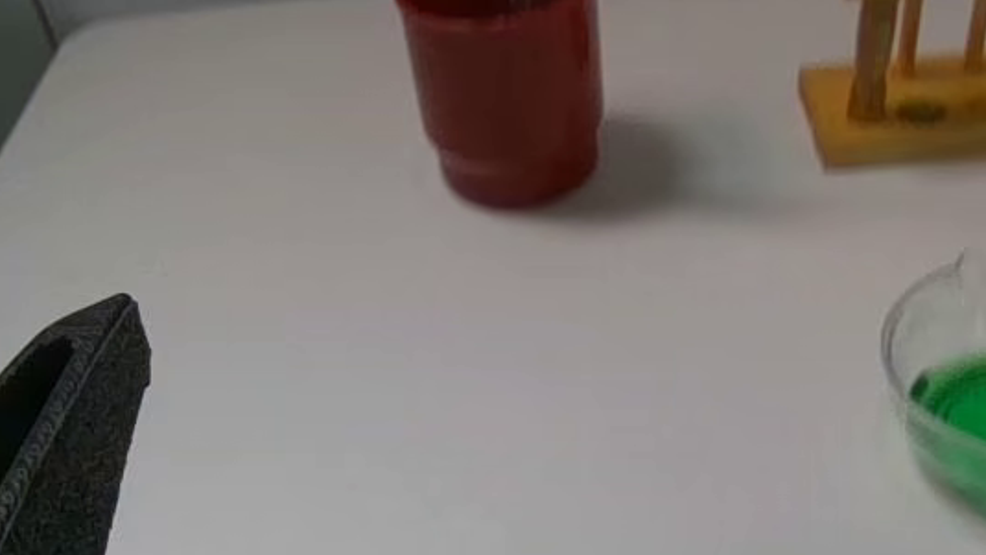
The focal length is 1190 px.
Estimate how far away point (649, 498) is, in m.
0.387
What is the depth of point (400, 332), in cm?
45.8
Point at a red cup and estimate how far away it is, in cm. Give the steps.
Location: (509, 63)
Opposite edges: (414, 74), (600, 69)
Apparent span = √((600 − 414)² + (74 − 69)²) = 186 px
Physical span ≈ 7.4 cm
Depth = focal length × physical span ÷ apparent span = 1190 × 7.4 ÷ 186 = 47.3 cm
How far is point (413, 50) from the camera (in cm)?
47.0
